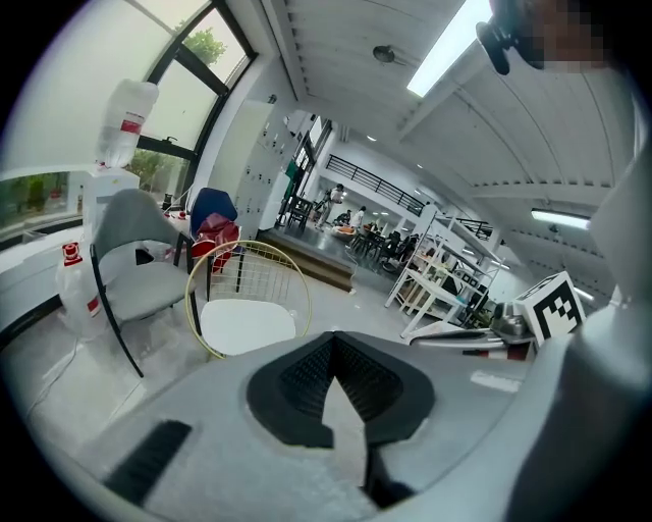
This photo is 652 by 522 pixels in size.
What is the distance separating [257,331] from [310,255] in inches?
81.64

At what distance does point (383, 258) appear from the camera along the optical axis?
14.316 ft

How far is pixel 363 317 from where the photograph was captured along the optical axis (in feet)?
6.266

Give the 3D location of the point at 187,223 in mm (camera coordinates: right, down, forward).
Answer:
(-1326, -348, 1131)

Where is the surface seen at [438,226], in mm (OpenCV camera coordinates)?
(2159, -670, 2640)

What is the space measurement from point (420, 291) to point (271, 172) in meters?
3.077

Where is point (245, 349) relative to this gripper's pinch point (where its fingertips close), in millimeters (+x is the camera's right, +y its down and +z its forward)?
(-313, 268, 365)

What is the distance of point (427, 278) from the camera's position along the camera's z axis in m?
2.137

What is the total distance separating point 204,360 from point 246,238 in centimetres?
175.7

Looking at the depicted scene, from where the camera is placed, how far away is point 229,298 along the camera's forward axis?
3.965 feet

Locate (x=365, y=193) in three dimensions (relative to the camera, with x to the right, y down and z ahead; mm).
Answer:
(1039, -1950, 4176)

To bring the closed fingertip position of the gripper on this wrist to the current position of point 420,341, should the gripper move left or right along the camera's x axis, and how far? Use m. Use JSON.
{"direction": "right", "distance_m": 0.095}

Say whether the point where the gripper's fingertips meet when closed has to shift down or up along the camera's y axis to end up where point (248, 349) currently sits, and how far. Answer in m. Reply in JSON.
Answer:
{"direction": "down", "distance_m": 0.272}

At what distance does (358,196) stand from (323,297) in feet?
11.208

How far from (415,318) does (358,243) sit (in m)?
2.854

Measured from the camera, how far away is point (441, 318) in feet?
8.694

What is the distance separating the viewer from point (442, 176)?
7.622 feet

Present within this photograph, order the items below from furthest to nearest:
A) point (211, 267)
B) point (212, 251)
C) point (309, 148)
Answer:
point (309, 148), point (211, 267), point (212, 251)

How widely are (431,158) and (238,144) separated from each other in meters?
3.033

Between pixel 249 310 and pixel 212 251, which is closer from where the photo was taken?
pixel 212 251

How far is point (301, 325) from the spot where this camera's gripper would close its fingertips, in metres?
1.357

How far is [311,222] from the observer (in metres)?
4.446

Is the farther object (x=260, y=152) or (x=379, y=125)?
(x=379, y=125)

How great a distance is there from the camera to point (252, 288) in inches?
58.36

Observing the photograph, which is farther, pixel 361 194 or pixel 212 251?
pixel 361 194

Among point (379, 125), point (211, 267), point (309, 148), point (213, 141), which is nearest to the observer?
point (211, 267)

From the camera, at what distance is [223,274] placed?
1.429m
